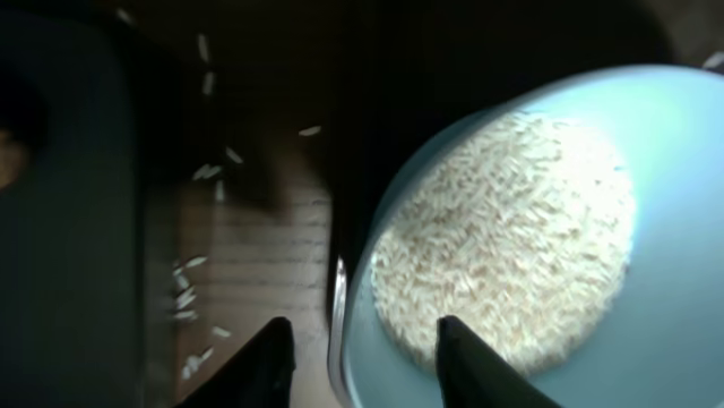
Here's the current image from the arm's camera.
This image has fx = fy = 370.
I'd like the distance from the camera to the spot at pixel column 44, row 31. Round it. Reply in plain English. The z-distance from the camera to the spot at pixel column 44, row 31 is 9 cm.
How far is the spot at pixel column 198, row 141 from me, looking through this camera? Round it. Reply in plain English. Looking through the camera, the spot at pixel column 198, row 141 is about 11 cm away.
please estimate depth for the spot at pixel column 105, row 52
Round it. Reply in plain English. Relative to the camera, the spot at pixel column 105, row 52 sits at a depth of 10 cm.
